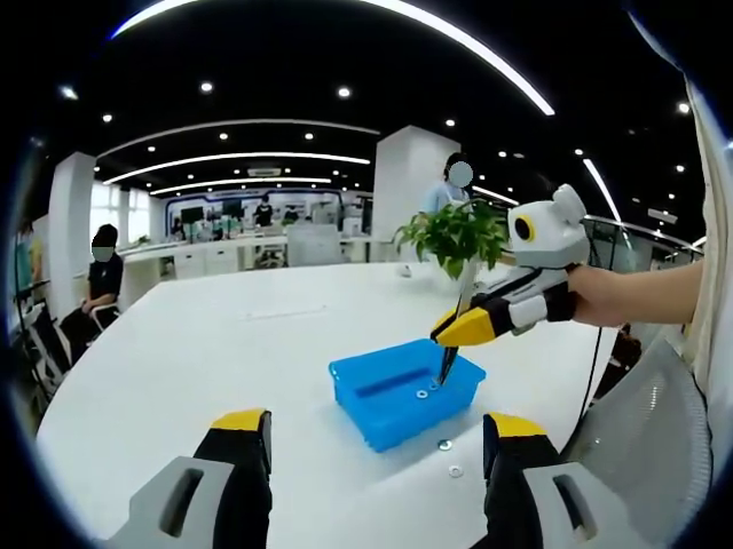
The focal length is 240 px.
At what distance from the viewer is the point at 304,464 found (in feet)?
0.633

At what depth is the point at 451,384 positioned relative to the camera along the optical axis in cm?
32.3

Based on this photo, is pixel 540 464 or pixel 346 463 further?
pixel 346 463

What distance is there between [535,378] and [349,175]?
540.1 cm

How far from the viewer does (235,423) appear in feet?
0.261

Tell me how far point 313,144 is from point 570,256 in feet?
16.891

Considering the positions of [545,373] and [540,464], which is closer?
[540,464]

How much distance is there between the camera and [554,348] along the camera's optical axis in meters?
0.443

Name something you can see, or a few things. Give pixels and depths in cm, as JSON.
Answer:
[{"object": "potted plant", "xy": [452, 235], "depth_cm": 68.8}, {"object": "blue container", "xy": [407, 395], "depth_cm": 31.1}, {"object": "white table", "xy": [230, 344], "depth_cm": 39.7}]

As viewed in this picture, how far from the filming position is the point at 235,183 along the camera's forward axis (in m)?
4.237

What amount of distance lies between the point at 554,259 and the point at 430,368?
0.820 ft

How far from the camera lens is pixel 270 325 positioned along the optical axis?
0.500 metres

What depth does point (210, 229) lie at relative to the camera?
4242 mm

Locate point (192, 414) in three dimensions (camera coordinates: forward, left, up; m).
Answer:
(0.216, 0.242, -0.151)

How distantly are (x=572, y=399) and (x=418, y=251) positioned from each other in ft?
2.204

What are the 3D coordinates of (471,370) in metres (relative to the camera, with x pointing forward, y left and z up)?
(0.296, -0.121, -0.096)

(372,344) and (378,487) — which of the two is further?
(372,344)

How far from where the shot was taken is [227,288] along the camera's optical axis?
736mm
